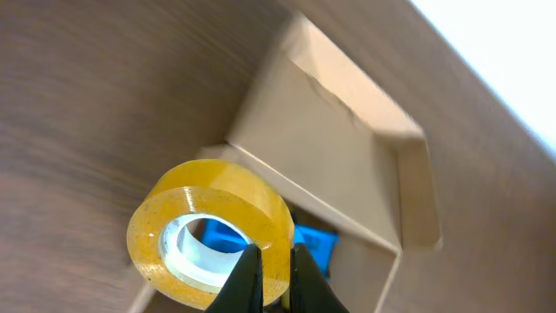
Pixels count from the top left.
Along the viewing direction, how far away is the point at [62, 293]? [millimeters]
237 mm
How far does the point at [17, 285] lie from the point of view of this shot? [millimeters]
225 mm
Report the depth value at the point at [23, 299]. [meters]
0.23 m
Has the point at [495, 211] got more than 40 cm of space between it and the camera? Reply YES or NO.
YES
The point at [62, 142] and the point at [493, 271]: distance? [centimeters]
66 cm
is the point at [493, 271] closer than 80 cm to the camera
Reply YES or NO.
YES
